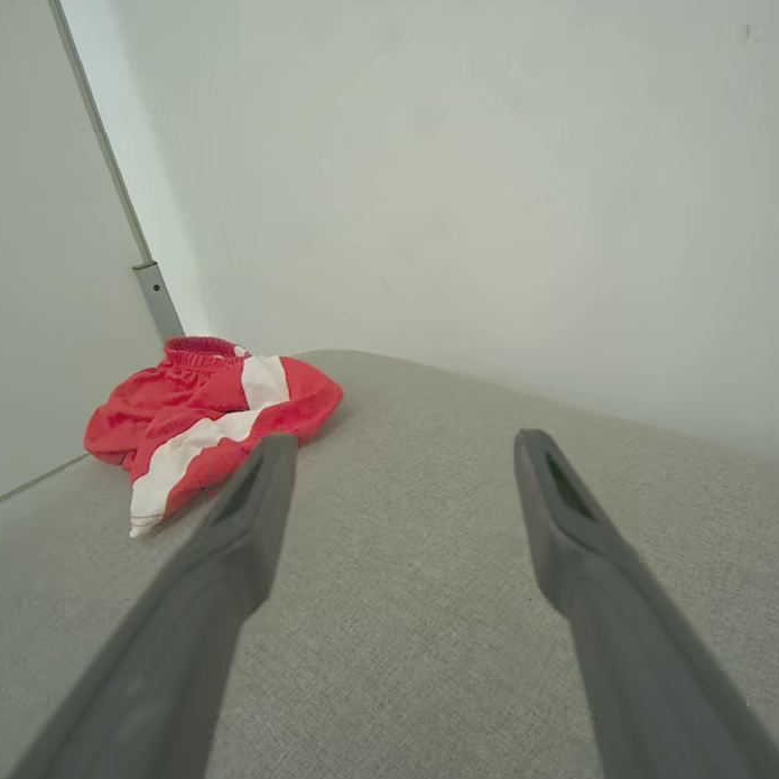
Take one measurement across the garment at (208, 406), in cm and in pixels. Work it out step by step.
Physical size ≈ 17.1 cm
Endpoints: (110, 463), (294, 358)
Apparent size = √((294 - 110)² + (463 - 358)²) = 212 px
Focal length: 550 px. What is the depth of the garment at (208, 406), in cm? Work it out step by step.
Depth = focal length · physical size / apparent size = 550 · 17.1 / 212 = 44.4 cm
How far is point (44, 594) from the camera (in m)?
0.325
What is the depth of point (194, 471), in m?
0.364
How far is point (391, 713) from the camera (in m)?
0.222
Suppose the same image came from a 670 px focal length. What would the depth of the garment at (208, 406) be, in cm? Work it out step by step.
Depth = focal length · physical size / apparent size = 670 · 17.1 / 212 = 54.0 cm
